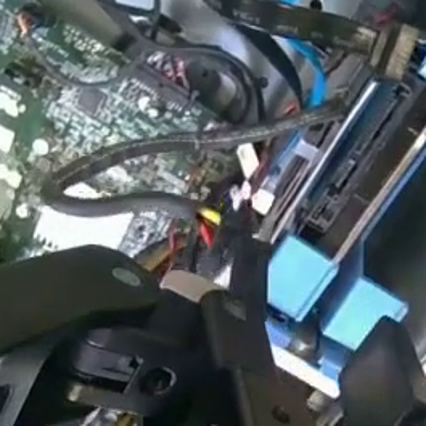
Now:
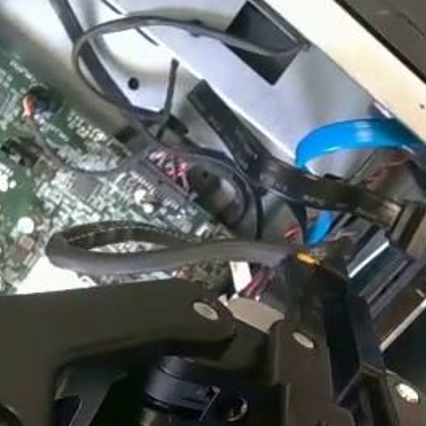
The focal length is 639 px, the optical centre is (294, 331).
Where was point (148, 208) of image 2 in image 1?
[153, 113]
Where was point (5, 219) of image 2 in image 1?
[21, 145]
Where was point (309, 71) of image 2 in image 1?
out of view
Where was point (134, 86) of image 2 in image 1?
out of view
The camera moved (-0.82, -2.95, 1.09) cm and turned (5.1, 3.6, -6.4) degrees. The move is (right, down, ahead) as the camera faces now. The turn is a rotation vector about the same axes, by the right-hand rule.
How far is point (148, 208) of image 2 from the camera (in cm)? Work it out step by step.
In image 1: (153, 113)
Lens distortion: small
With the camera's turn undone = (153, 113) rotated by (-5.1, -3.6, 6.4) degrees = (137, 156)
Parallax in y = 156 - 208 = -52 px
Pixels from centre = 156 - 331 = -175 px
Depth = (focal length * move down - pixels from centre * move ahead) / parallax = (639 * (-2.95) - (-175) * 1.09) / (-52) = (-1885.05 - (-190.75)) / (-52) = -1694.3 / (-52) = 32.6 cm
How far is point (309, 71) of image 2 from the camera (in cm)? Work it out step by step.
In image 1: out of view, so can't triangulate
Estimated depth ≈ 22.0 cm
